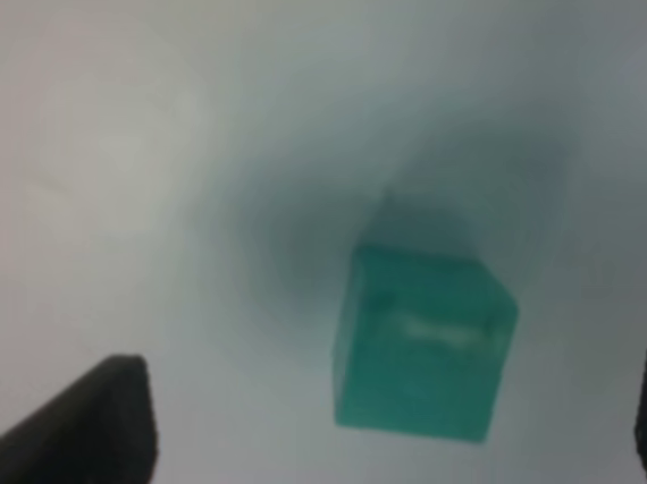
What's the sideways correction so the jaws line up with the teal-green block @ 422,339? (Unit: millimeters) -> right 13 millimeters
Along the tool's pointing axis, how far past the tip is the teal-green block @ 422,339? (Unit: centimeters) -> approximately 4.4 centimeters
